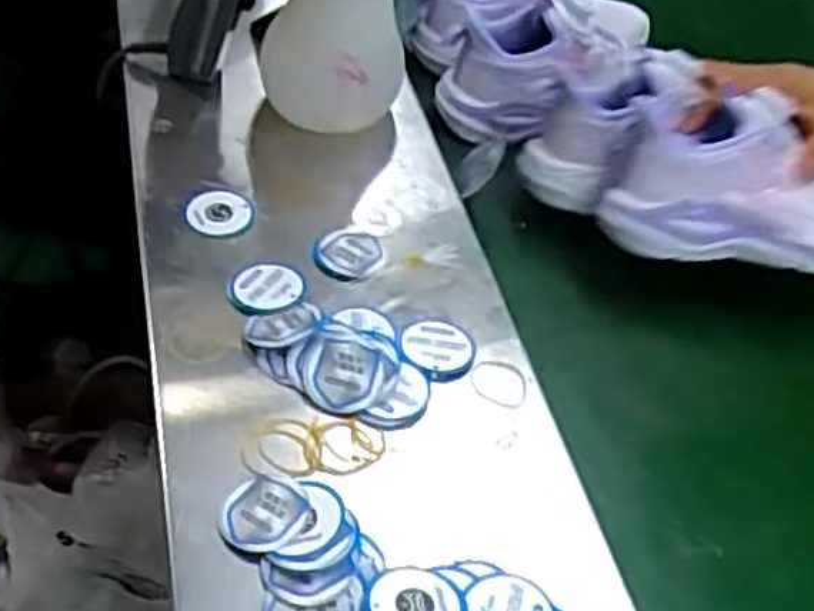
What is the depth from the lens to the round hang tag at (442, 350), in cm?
61.9
